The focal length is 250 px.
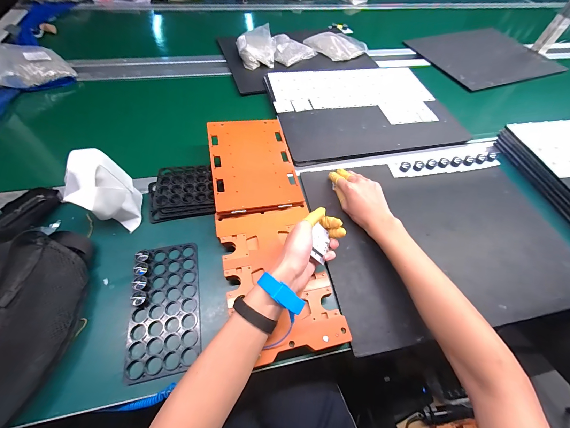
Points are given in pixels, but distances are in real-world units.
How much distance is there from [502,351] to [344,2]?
57.80 inches

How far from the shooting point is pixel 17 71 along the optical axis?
62.1 cm

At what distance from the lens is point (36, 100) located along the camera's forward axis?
0.671 meters

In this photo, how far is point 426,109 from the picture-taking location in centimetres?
68.0

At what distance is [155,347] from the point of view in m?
0.352

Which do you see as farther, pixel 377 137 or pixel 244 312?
pixel 377 137

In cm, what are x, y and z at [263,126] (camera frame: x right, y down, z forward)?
(-4.8, -19.6, 54.8)

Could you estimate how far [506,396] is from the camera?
0.252m

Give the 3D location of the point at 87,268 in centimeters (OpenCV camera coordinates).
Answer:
(-31.8, 8.7, 39.5)

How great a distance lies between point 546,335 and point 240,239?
821mm

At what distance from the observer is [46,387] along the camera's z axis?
1.030ft

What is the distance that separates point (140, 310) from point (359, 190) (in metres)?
0.414

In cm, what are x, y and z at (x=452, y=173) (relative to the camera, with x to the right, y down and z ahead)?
(38.9, -9.5, 56.9)

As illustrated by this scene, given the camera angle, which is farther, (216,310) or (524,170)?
(524,170)

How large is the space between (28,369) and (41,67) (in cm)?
74.9

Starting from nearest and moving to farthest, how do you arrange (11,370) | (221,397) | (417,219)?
(221,397) → (11,370) → (417,219)

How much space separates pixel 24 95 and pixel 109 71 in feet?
0.707

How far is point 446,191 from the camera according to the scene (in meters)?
0.532

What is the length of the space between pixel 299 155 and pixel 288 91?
242 mm

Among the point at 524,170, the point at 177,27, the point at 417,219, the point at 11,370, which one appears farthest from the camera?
the point at 177,27

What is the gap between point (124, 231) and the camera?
0.447m

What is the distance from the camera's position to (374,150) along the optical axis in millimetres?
590

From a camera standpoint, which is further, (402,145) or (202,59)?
(202,59)
